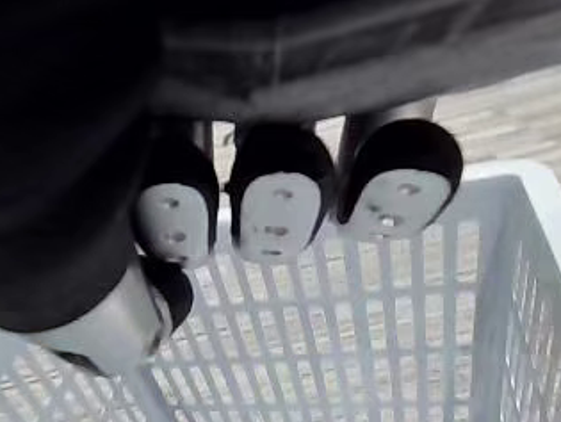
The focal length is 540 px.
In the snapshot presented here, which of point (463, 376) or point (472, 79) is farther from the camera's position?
point (463, 376)

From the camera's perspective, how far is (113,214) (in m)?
0.068

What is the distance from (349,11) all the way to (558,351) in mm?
177

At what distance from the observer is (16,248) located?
60mm

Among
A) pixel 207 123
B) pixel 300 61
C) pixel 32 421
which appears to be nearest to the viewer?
pixel 300 61

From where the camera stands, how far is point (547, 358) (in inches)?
8.51

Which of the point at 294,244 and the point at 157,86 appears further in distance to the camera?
the point at 294,244

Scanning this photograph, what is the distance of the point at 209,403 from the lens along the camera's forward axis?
14.64 inches

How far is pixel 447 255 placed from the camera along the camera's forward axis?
0.283 meters

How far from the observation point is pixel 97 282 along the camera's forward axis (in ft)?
0.246

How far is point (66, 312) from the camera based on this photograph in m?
0.075

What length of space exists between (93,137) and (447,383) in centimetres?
32.8

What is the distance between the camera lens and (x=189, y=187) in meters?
0.084

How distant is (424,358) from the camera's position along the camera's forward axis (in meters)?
0.331

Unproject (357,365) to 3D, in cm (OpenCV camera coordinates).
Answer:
(4.6, 9.6, 33.9)

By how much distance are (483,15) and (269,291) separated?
26.1 cm

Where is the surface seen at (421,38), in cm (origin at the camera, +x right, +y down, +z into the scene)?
(1.5, -1.9, 6.7)

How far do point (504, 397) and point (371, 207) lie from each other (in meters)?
0.248

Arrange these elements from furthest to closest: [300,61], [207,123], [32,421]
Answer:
[32,421], [207,123], [300,61]

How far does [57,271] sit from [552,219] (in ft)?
0.680

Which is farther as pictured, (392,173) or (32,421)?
(32,421)

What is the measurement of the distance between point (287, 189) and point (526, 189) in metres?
0.189

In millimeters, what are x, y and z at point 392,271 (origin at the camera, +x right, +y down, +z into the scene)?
(57, 32, 296)
